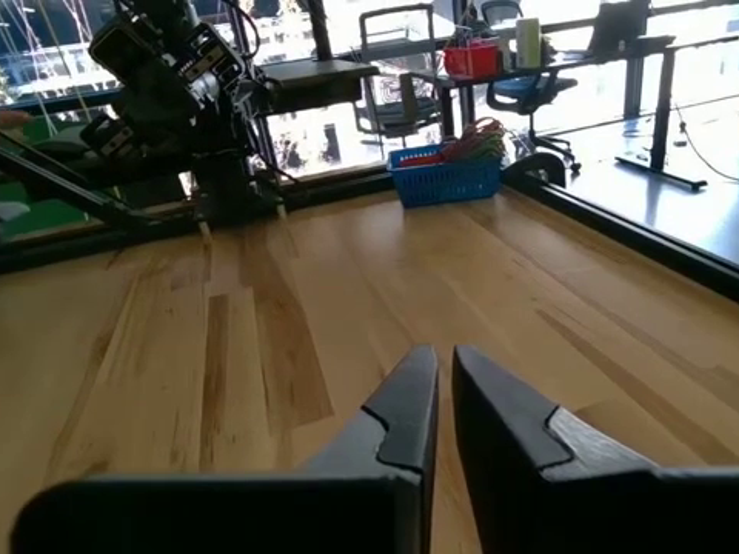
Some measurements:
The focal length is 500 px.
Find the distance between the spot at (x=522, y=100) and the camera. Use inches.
130.3in from the camera.
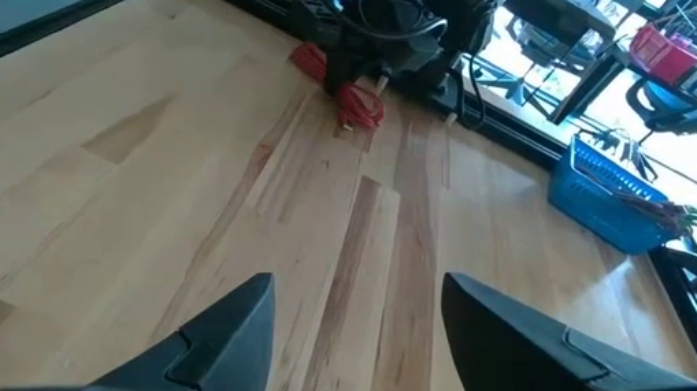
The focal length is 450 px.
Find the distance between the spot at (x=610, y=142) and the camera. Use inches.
123.2in from the camera.
